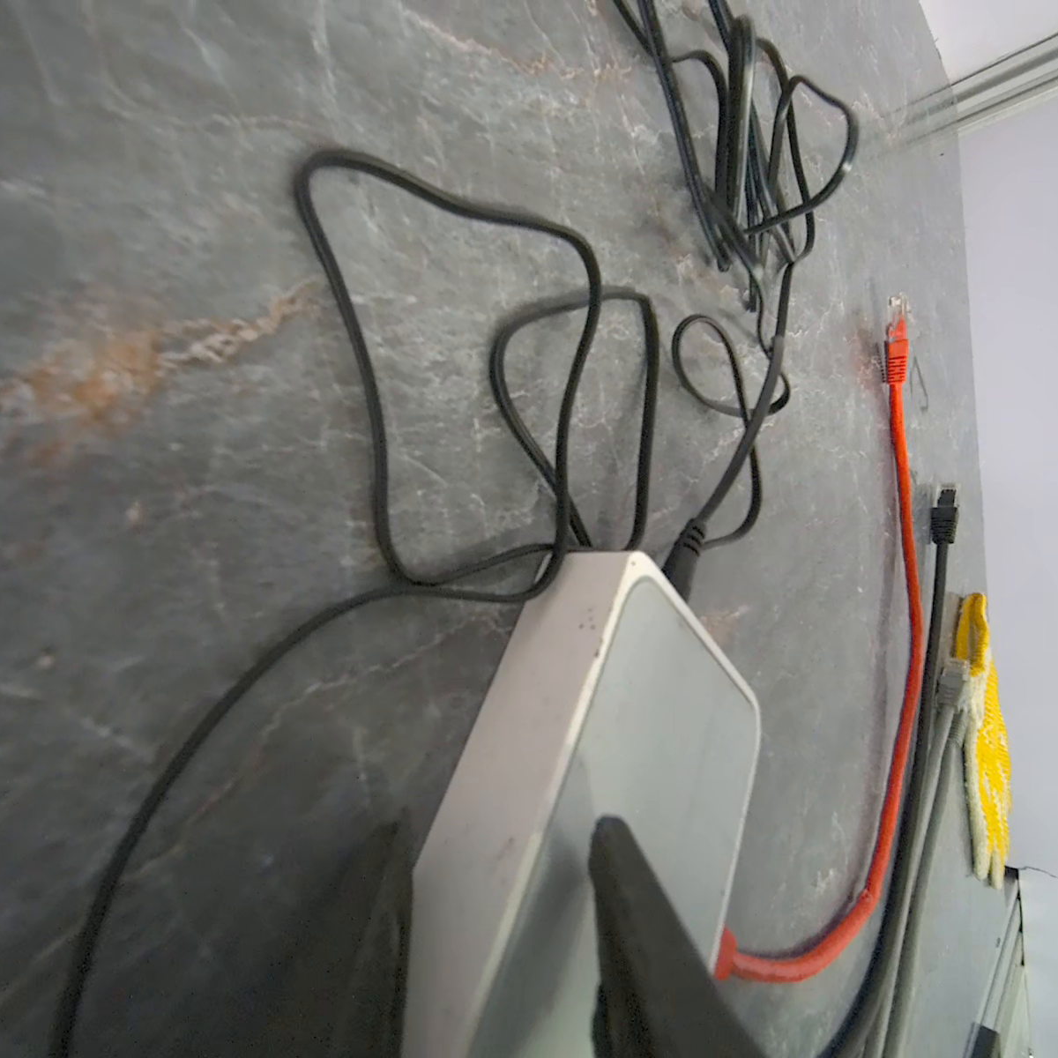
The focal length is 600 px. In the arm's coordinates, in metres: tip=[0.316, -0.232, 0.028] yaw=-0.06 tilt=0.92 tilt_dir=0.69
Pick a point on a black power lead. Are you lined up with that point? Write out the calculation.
Black power lead: at (687, 549)
Spot straight below the gripper: (484, 865)
Gap right in the picture ≈ 0.085 m
Gap up in the picture ≈ 0.050 m
Picture right, in the arm's axes = (cos(yaw), sin(yaw)) = (cos(-0.06), sin(-0.06)) = (0.998, -0.060)
Picture up, in the arm's axes = (-sin(yaw), cos(yaw)) = (0.060, 0.998)
Move = gap right · picture right + gap up · picture up = 0.085 · (0.998, -0.060) + 0.050 · (0.060, 0.998) = (0.088, 0.045) m
New position = tip + move = (0.316, -0.232) + (0.088, 0.045) = (0.404, -0.187) m
Length of the move = √(0.088² + 0.045²) = 0.099 m
Lined up (within 0.02 m)? 0.099 ≥ 0.02, so no
